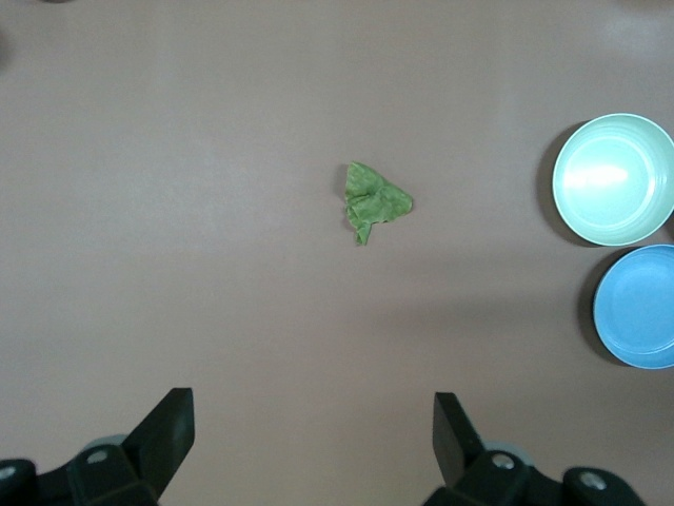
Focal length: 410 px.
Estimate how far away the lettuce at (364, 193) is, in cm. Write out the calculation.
Physical size ≈ 10.1 cm
Opposite edges: (346, 168), (385, 222)
Size in pixels = √((385 - 346)² + (222 - 168)²) = 67 px
Depth = focal length · physical size / size in pixels = 410 · 10.1 / 67 = 61.8 cm
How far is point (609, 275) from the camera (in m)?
0.636
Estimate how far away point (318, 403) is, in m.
0.659
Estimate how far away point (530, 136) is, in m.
0.631
